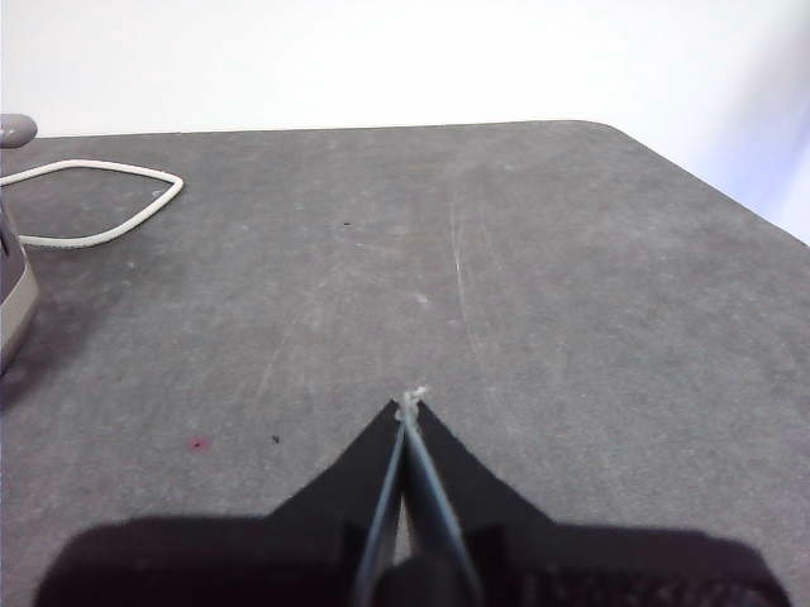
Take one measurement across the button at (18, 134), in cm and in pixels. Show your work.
True span ≈ 1.7 cm
Edges: (18, 114), (18, 147)
Span in the image = 147 − 114 = 33 px
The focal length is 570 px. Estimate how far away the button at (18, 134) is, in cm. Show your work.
Depth = focal length × true span / span in the image = 570 × 1.7 / 33 = 29.4 cm
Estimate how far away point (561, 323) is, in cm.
37.6
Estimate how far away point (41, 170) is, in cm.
57.3
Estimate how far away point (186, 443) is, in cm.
27.9
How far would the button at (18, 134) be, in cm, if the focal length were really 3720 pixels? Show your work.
Depth = focal length × true span / span in the image = 3720 × 1.7 / 33 = 191.6 cm
